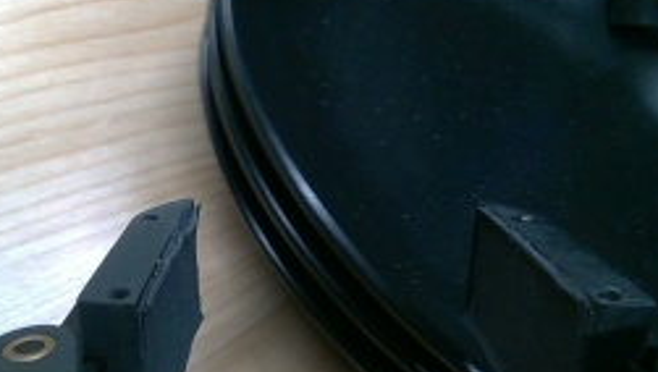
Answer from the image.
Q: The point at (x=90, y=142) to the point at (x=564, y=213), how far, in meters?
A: 0.160 m
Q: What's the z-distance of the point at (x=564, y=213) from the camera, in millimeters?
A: Maybe 207 mm.
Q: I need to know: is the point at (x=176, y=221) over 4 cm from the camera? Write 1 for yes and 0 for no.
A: 1
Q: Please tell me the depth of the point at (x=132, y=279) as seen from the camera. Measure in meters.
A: 0.073 m from the camera.
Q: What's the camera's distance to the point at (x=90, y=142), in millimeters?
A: Depth: 151 mm.
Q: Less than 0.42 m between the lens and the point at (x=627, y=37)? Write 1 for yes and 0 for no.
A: 1
